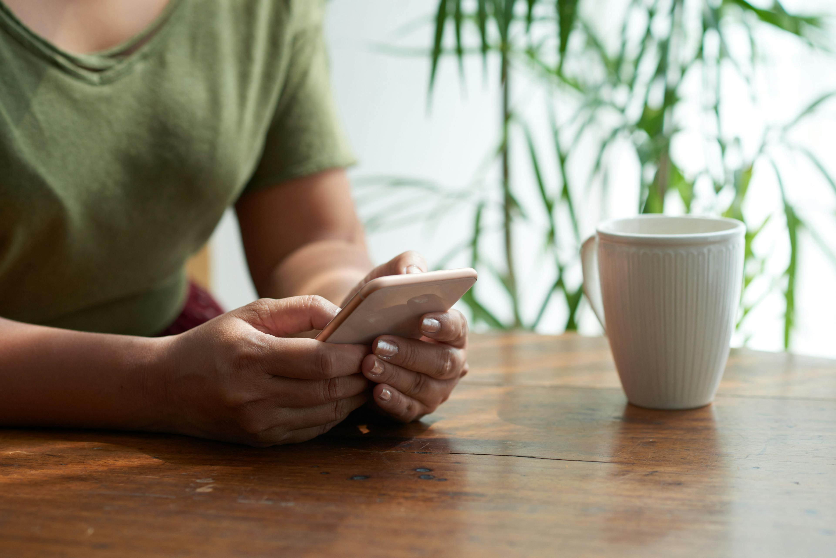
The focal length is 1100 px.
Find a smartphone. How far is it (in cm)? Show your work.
Position in the image: (396, 304)
Endpoints: (316, 336), (475, 274)
Apparent size = √((475 - 316)² + (336 - 274)²) = 171 px
Physical size ≈ 9.3 cm
Distance from the camera = focal length · physical size / apparent size = 1100 · 9.3 / 171 = 59.8 cm
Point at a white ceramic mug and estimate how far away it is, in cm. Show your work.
Position in the image: (666, 302)
Endpoints: (659, 215), (675, 407)
Apparent size = √((675 - 659)² + (407 - 215)²) = 193 px
Physical size ≈ 11.6 cm
Distance from the camera = focal length · physical size / apparent size = 1100 · 11.6 / 193 = 66.1 cm
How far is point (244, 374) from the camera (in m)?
0.60
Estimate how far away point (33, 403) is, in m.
0.65
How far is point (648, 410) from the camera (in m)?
0.69
